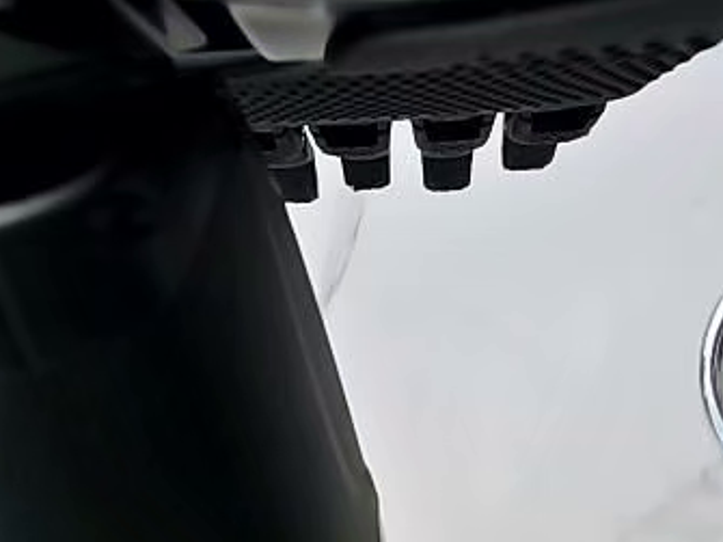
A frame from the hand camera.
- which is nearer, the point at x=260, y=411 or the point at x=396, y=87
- The point at x=260, y=411.
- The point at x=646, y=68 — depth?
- ~7.4 centimetres.
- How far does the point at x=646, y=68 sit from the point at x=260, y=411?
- ~5.6 centimetres.
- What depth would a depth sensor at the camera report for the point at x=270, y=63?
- ~7.1 centimetres.
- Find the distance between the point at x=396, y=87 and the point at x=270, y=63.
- ~1.8 centimetres.
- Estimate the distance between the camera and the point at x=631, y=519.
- ~67.9 centimetres.
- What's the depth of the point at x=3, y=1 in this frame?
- ~5.2 centimetres.
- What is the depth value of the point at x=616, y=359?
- ~64.2 centimetres.
